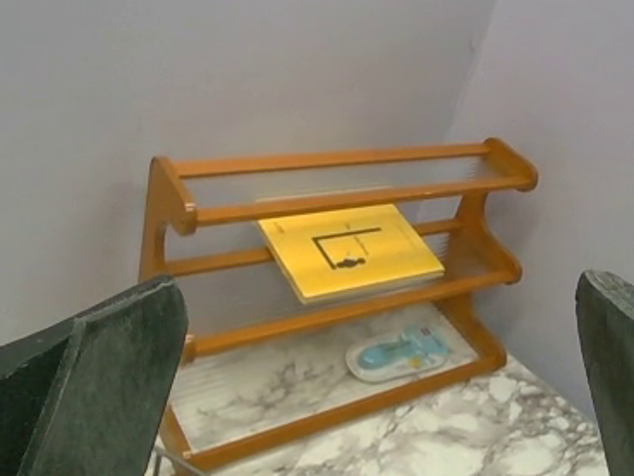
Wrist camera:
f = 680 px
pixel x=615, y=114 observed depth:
0.851 meters
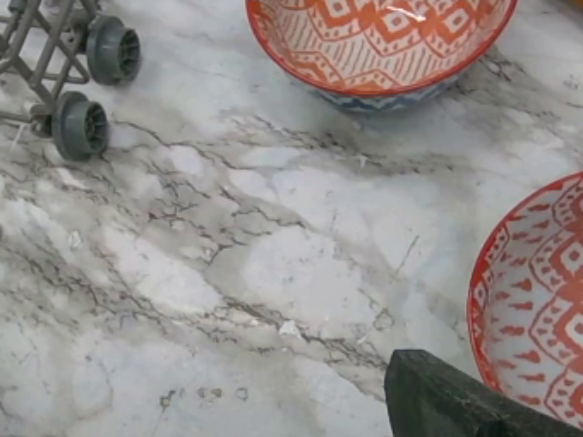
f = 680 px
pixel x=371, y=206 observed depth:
0.332 meters
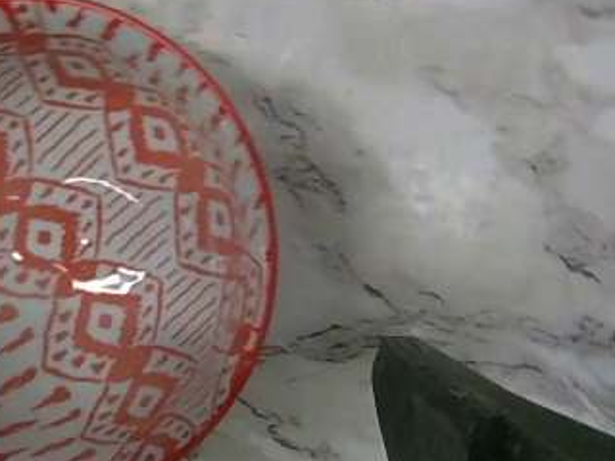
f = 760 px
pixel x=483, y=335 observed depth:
0.221 meters
